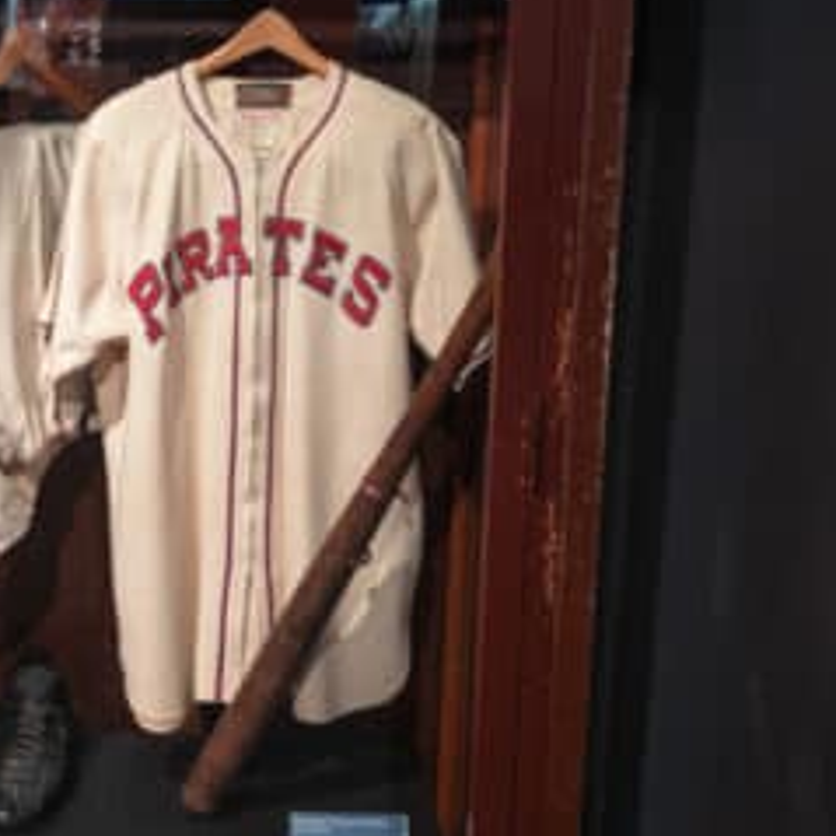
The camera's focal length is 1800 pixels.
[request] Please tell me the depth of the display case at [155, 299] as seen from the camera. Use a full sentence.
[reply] The scene depth at the display case at [155, 299] is 2.11 metres.
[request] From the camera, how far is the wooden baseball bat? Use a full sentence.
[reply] The wooden baseball bat lies at roughly 2.12 metres from the camera.
